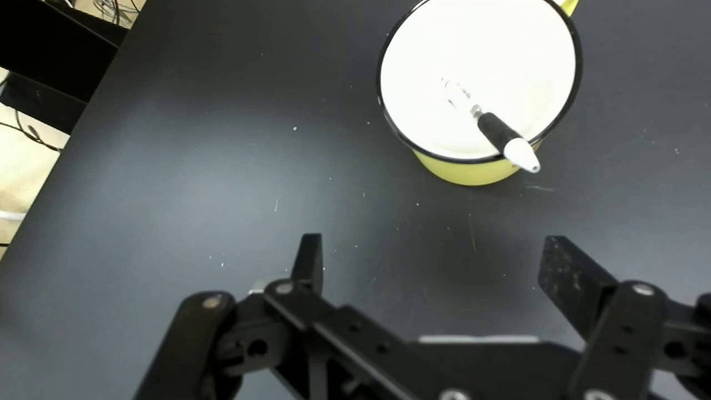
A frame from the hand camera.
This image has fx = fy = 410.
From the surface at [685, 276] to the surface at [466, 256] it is 12.1cm.
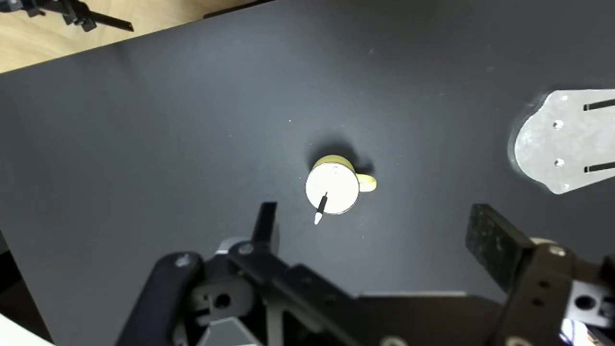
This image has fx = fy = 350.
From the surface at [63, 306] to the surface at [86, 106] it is 48.5cm.
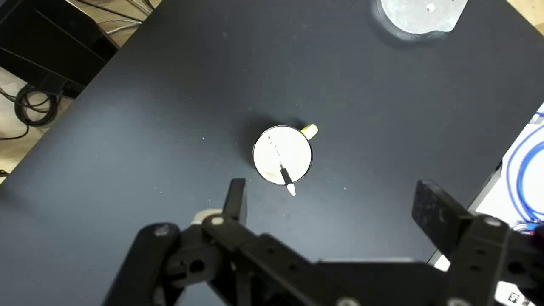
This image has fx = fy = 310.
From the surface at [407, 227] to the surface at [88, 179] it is 59.3cm.
